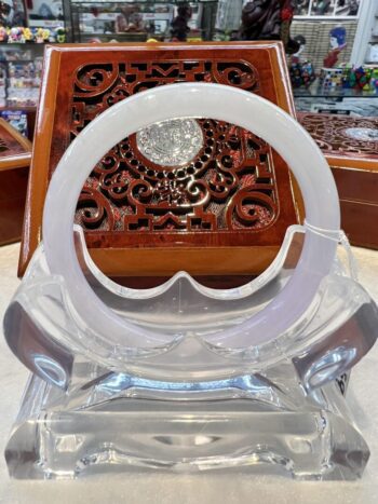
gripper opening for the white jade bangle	2.7 in
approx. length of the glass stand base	3.3 in
